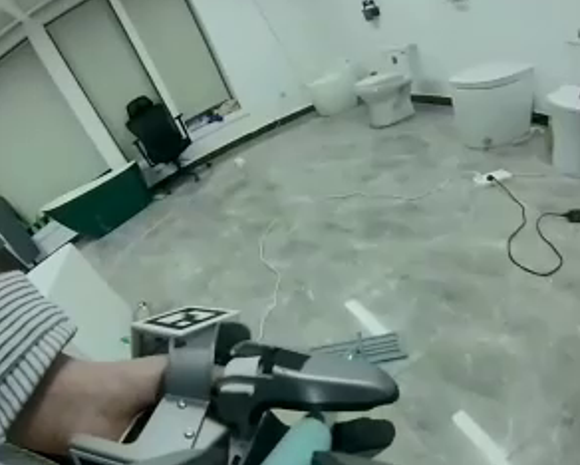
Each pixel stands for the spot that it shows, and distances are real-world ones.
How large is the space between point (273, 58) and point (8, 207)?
3.943m

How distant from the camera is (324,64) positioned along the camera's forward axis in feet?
13.543

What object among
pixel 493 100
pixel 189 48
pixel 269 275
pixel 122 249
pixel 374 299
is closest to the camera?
pixel 374 299

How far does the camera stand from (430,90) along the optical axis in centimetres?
306.9

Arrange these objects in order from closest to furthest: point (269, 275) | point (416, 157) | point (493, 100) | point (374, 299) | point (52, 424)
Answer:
point (52, 424) → point (374, 299) → point (269, 275) → point (493, 100) → point (416, 157)

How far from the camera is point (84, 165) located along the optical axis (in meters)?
3.471

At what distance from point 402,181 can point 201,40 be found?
339.0cm

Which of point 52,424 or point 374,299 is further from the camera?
point 374,299

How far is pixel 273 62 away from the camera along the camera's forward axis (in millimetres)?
4059

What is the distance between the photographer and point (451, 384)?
30.82 inches

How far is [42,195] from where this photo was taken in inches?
130.31

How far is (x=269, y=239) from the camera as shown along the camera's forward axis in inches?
71.57

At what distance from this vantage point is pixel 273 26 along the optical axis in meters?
3.941

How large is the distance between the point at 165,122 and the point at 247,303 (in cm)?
296.4

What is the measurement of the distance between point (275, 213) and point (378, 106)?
1602 mm

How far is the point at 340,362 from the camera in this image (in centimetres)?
17.6

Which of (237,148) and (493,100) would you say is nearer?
(493,100)

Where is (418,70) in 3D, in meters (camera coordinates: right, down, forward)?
(1.209, -1.579, 2.735)

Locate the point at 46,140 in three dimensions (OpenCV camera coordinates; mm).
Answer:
(-2992, -1321, 3168)

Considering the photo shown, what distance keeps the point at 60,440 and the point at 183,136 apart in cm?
391.4

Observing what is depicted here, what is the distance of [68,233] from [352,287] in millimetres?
3972

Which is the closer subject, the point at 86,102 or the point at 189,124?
the point at 86,102

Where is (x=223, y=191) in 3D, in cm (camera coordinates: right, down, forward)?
(-61.8, -39.3, 282.4)
